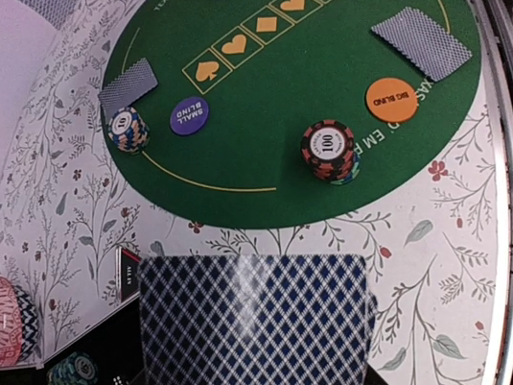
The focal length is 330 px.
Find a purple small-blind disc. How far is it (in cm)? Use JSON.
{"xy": [190, 115], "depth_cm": 33.5}
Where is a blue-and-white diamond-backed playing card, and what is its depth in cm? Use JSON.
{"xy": [254, 352], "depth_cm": 7.7}
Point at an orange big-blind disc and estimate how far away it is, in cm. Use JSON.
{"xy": [392, 98], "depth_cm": 27.3}
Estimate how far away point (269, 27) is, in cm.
33.7
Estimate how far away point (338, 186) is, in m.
0.275
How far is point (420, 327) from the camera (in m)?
0.230
